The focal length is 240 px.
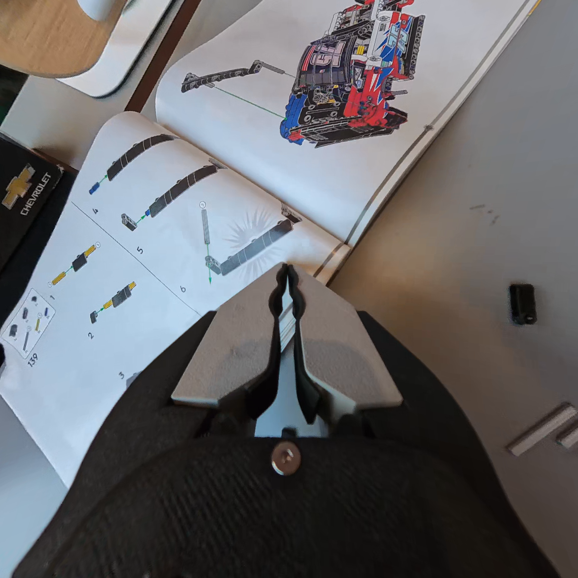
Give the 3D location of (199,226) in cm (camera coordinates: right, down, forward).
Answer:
(-5.9, -4.1, 16.0)

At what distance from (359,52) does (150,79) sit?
0.640 ft

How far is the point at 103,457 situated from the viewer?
0.053m

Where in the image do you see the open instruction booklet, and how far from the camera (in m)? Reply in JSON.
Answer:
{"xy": [194, 281], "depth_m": 0.161}

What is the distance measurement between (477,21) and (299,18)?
0.132 metres

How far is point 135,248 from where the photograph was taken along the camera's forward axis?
0.175m

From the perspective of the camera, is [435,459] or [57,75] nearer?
[435,459]

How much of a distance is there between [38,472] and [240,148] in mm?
304

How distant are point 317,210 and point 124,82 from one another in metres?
0.255

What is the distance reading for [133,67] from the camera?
0.792ft

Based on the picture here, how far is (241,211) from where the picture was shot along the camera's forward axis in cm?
15.5

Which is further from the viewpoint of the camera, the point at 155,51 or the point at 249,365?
the point at 155,51

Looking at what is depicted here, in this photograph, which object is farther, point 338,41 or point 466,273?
point 338,41

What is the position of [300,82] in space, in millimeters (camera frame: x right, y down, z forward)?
(8, -144, 170)

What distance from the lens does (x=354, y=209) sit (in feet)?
0.472

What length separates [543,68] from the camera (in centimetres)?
15.8

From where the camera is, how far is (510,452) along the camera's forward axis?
5.30 inches

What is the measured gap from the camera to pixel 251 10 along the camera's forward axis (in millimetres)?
207
